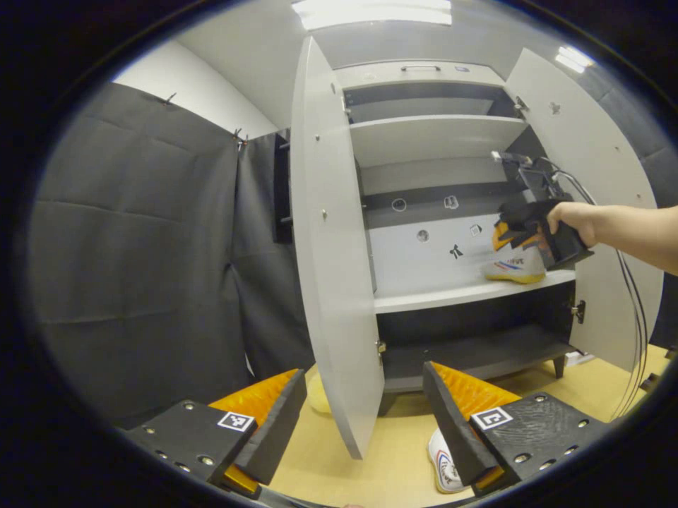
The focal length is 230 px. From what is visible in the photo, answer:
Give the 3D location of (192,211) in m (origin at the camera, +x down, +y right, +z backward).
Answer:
(-0.200, -0.615, -0.784)

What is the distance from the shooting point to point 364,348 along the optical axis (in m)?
0.289

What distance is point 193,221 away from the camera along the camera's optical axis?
778mm

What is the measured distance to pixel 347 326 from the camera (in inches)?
9.60

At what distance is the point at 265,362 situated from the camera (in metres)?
0.912

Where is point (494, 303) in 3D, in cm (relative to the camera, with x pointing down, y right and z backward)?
(17.9, 48.5, -57.1)

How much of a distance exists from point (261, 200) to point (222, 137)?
498 millimetres

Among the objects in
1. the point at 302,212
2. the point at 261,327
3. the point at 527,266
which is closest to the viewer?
the point at 302,212

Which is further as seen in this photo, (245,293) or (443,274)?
(245,293)

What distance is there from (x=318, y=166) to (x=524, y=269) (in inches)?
17.37

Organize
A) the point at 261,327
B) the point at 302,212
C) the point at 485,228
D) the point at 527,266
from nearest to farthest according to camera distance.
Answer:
the point at 302,212, the point at 527,266, the point at 485,228, the point at 261,327

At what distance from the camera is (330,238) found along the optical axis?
23.4 centimetres

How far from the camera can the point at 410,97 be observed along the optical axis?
0.484 metres

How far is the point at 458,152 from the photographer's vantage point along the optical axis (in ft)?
1.902

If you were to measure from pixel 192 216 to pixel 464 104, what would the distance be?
109.3 cm

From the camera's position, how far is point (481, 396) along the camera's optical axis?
7.9cm

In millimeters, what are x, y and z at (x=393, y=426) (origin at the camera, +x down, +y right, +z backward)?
(437, 107, -350)

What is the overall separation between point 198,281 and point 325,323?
762 millimetres

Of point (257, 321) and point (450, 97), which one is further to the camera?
point (257, 321)

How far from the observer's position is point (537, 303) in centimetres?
47.4

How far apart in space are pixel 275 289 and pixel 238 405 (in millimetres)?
831

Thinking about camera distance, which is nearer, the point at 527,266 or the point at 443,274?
the point at 527,266

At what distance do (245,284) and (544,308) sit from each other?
1116 mm
